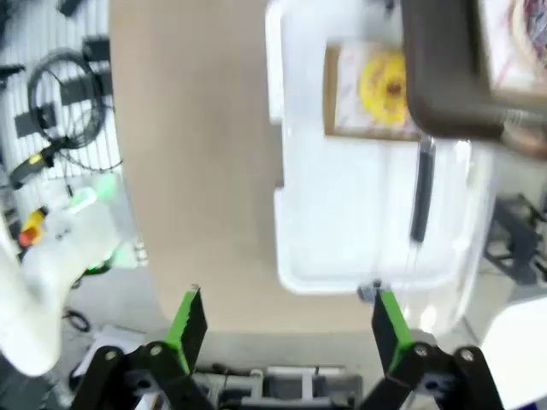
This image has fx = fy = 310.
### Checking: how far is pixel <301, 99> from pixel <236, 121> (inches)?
3.8

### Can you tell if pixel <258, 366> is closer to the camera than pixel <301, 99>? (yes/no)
No.

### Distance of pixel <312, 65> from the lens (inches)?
14.7

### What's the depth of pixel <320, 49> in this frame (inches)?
14.3

